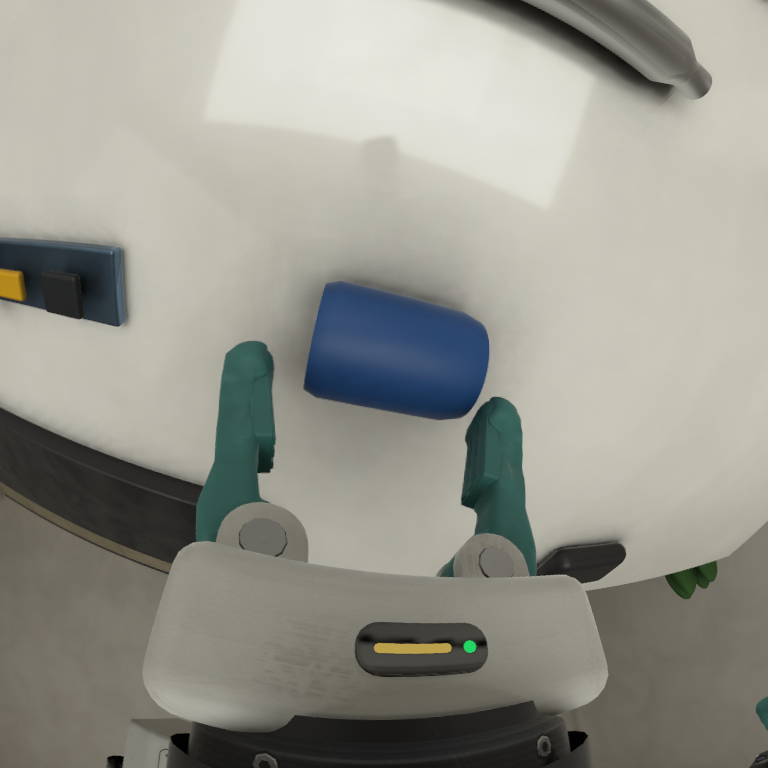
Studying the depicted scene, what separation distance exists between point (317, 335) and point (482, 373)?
57mm

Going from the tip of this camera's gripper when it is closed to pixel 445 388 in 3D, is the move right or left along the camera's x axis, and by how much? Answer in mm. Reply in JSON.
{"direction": "right", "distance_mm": 23}

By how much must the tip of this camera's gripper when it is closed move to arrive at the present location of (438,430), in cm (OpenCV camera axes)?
(3.2, 2.1, 6.0)

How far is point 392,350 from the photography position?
10.9cm

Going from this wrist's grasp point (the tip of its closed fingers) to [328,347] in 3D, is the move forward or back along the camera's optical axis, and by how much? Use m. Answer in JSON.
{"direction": "back", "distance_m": 0.018}

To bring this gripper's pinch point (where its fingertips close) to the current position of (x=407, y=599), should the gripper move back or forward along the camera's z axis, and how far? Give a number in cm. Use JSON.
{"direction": "back", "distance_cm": 8.0}

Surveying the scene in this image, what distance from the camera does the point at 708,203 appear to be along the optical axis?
10.2 centimetres

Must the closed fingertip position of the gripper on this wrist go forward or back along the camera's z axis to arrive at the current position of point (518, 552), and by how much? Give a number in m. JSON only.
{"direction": "back", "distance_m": 0.052}

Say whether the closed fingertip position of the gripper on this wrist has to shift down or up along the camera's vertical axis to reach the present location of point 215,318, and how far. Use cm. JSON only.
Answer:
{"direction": "up", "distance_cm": 3.3}

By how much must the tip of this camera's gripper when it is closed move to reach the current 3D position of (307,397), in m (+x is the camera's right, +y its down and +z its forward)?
(-0.035, 0.003, 0.047)

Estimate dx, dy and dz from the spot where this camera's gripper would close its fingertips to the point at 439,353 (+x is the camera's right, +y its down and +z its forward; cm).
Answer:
(2.0, -1.3, -1.1)

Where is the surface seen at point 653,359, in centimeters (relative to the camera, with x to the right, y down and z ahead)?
(15.4, -1.4, 15.7)

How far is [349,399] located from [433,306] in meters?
0.044

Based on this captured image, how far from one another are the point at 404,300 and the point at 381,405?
0.037 m

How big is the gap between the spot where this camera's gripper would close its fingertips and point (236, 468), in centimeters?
6.2

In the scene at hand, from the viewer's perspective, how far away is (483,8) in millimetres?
68

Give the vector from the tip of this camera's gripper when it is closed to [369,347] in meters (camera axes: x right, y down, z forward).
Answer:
(-0.002, -0.015, -0.016)

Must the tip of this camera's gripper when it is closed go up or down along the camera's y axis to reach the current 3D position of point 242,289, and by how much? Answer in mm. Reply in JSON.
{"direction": "up", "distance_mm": 44}

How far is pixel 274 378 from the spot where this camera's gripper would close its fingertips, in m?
0.064

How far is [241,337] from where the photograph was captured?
0.490ft
